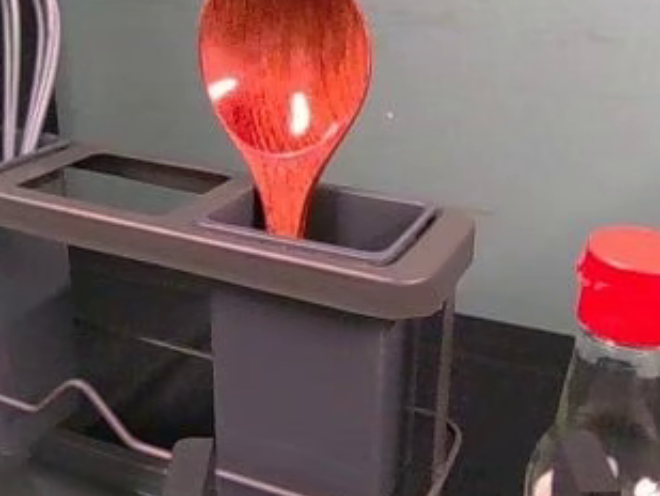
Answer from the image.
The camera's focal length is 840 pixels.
| depth gap the point at [383, 129] vs the point at [470, 441] (m) | 0.41 |
| distance the point at [54, 432] to the point at [470, 441] (m) | 0.20 |
| the point at [43, 422] to the point at [515, 150] dist (m) | 0.57 |
| depth of the point at [43, 422] (m) | 0.34 |
| camera distance difference the point at [438, 439] vs the point at [340, 279] (m) | 0.05 |
| camera-to-point at [54, 432] distance (m) | 0.39 |
| the point at [340, 279] to the point at [383, 129] straight line (m) | 0.63 |
